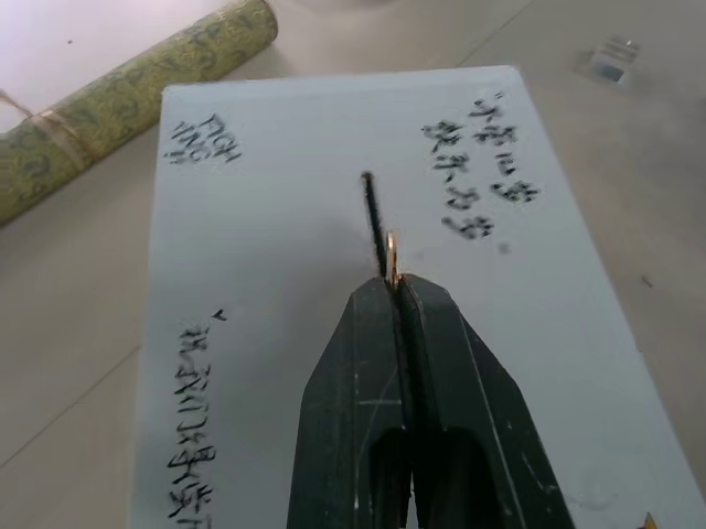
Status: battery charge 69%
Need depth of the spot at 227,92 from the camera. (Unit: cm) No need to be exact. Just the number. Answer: 15
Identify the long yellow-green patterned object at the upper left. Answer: A rolled-up scroll tied with string
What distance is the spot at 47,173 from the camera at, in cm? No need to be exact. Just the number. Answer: 28
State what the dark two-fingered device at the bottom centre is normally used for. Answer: It is a gripper, normally used for grasping and holding objects.
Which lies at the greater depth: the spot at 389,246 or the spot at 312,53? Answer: spot at 312,53
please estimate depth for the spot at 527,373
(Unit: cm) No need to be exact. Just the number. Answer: 11
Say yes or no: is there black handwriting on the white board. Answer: Yes, there is.
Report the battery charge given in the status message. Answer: The battery charge is 69%.
